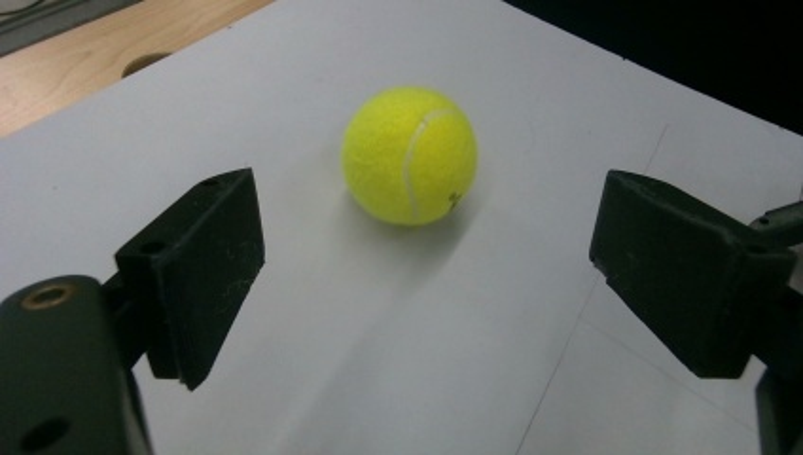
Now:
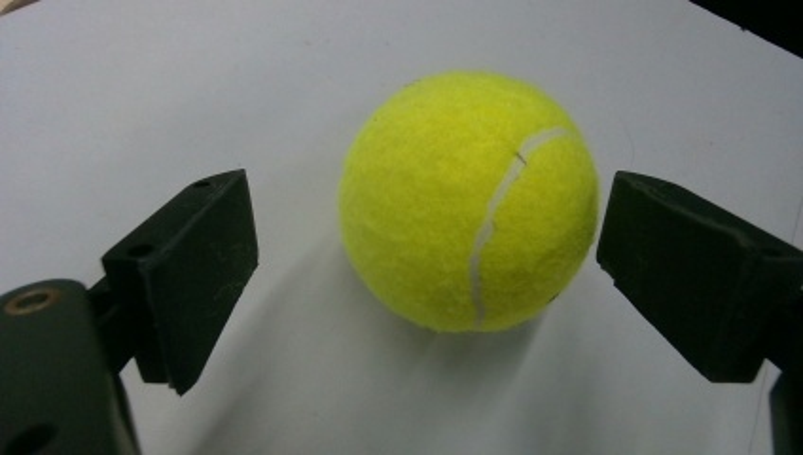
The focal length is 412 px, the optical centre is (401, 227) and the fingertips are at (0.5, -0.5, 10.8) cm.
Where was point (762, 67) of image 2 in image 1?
[634, 83]
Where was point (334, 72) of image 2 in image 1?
[335, 98]
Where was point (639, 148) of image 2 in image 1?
[538, 137]
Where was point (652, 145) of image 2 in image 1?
[547, 135]
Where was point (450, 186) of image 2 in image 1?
[392, 135]
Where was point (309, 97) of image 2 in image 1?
[320, 113]
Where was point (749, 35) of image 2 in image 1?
[627, 62]
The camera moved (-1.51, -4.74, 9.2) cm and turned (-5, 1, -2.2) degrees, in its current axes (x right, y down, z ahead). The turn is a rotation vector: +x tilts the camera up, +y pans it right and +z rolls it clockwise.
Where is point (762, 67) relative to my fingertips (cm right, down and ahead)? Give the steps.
In image 1: (634, 83)
Lens distortion: small
Without the rotation = (634, 83) rotated by (5, -1, 2.2) degrees = (639, 52)
Disparity in x = 639 - 762 = -123 px
Pixels from centre = 639 - 401 = 238 px
Depth = (focal length · move right - pixels from centre · move ahead) / disparity = (412 · (-1.51) - 238 · 9.2) / (-123) = (-622.12 - 2189.6) / (-123) = -2811.72 / (-123) = 22.9 cm
Right of the camera ≈ 20.3 cm
Down from the camera ≈ -8.9 cm
Offset = (right, down, depth) - fingertips = (20.3, -8.9, 22.9) - (0.5, -0.5, 10.8) = (19.8, -8.4, 12.1) cm
Would closing now pinch that exact spot? no
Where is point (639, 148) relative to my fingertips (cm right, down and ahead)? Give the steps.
In image 1: (538, 137)
Lens distortion: small
Without the rotation = (538, 137) rotated by (5, -1, 2.2) degrees = (537, 104)
Disparity in x = 537 - 639 = -102 px
Pixels from centre = 537 - 401 = 136 px
Depth = (focal length · move right - pixels from centre · move ahead) / disparity = (412 · (-1.51) - 136 · 9.2) / (-102) = (-622.12 - 1251.2) / (-102) = -1873.32 / (-102) = 18.4 cm
Right of the camera = (x - centre x) · depth / focal length = (639 - 401) · 18.4 / 412 = 10.6 cm
Down from the camera = (y - centre y) · depth / focal length = (148 - 227) · 18.4 / 412 = -3.5 cm
Offset = (right, down, depth) - fingertips = (10.6, -3.5, 18.4) - (0.5, -0.5, 10.8) = (10.1, -3.0, 7.6) cm
Would closing now pinch that exact spot? no
